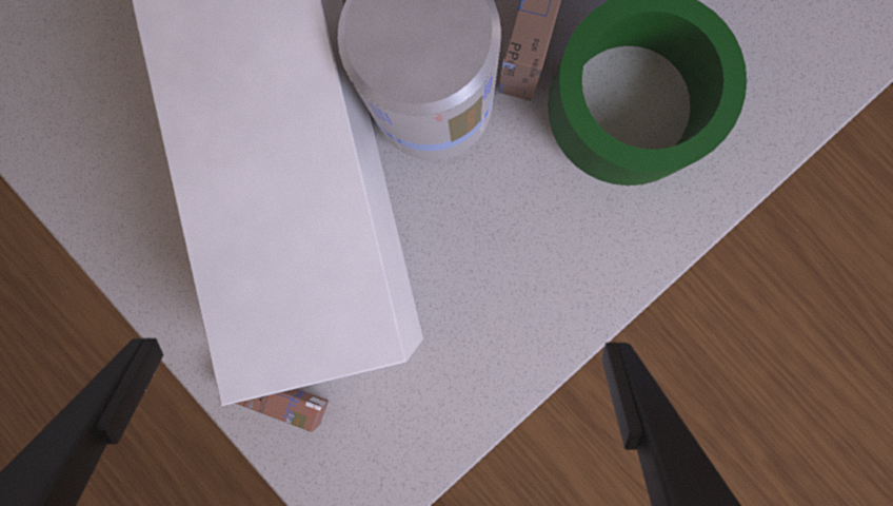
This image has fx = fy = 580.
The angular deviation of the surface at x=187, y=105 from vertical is 90 degrees.
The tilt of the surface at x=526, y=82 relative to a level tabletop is 90 degrees.
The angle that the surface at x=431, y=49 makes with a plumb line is 90 degrees.
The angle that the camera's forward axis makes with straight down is 3 degrees.
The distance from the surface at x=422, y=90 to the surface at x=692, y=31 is 16.8 cm.
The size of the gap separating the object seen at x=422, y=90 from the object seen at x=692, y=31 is 3.5 cm.
